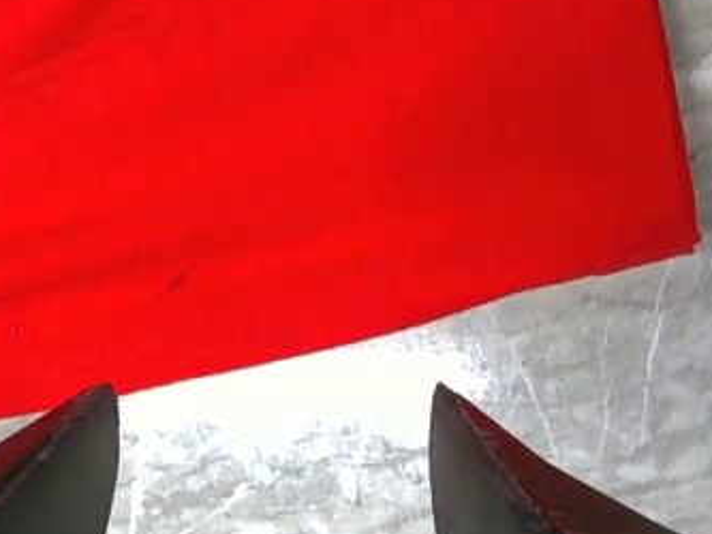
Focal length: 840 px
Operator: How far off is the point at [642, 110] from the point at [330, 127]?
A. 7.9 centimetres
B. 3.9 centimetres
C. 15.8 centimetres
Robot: A.
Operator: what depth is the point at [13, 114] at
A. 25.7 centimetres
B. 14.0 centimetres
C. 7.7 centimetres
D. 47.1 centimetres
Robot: A.
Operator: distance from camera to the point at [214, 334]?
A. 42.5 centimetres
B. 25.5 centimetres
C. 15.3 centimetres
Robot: B.
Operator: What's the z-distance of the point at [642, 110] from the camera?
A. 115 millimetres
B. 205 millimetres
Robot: B.
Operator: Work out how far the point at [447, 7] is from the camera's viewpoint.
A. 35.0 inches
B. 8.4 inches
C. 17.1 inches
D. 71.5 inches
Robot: B.
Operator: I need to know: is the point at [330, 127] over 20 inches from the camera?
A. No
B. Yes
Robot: A.
